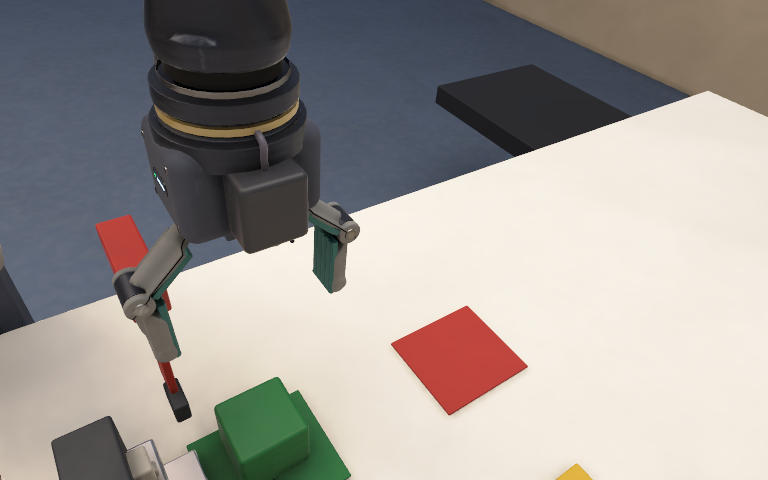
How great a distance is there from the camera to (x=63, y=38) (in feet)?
9.723

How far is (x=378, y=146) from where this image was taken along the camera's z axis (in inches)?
93.28

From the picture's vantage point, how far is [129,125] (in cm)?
232.9

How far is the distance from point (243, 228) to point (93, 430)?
6.13 inches

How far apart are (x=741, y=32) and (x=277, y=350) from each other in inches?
126.50

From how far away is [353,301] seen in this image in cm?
61.1

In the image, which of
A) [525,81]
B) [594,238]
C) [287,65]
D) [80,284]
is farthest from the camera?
[525,81]

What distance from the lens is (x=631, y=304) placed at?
645 mm

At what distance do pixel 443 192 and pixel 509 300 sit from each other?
0.222 metres

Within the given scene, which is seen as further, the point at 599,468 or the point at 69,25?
the point at 69,25

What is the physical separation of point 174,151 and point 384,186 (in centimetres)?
193.2

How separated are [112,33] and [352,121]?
5.449ft

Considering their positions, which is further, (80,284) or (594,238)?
(80,284)

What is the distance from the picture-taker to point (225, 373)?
1.722ft

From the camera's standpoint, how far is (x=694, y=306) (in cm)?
65.2

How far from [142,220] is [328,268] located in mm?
1735

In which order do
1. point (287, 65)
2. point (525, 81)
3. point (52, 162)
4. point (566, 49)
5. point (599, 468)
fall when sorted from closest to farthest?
point (287, 65)
point (599, 468)
point (525, 81)
point (52, 162)
point (566, 49)

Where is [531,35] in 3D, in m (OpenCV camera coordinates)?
(1.018, -1.412, 3.640)

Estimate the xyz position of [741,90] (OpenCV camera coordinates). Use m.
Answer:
(1.936, -0.810, 2.855)

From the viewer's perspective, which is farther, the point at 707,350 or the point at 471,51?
the point at 471,51

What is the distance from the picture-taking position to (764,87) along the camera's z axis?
2762mm

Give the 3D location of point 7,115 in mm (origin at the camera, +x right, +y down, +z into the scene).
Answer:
(-1648, -545, 2308)

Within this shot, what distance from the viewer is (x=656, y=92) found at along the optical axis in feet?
10.108
